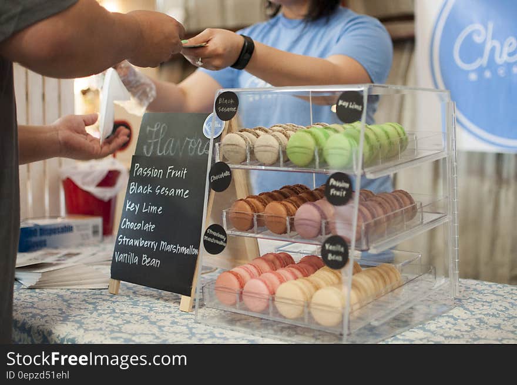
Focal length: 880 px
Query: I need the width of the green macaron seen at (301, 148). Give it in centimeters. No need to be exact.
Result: 5 centimeters wide.
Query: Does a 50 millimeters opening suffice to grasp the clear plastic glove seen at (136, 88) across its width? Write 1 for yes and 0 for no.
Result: 0
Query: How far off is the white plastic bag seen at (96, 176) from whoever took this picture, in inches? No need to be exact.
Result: The depth is 76 inches.
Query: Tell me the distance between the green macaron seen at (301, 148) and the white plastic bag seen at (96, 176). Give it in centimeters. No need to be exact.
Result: Estimated: 86 centimeters.
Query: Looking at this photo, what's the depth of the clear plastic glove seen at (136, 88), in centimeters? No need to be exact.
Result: 174 centimeters, roughly.
